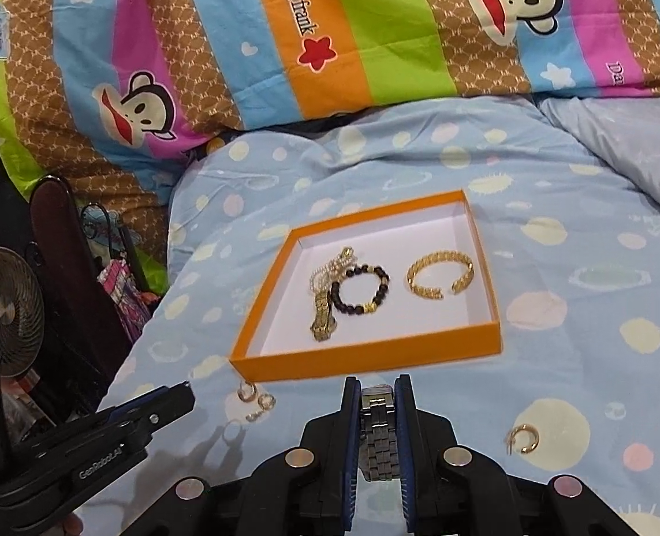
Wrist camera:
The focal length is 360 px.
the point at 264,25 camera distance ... 21.4 in
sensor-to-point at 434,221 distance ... 15.2 in
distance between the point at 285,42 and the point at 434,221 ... 17.6 in
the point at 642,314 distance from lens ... 7.4 in
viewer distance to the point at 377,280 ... 13.3 in
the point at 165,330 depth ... 16.6 in
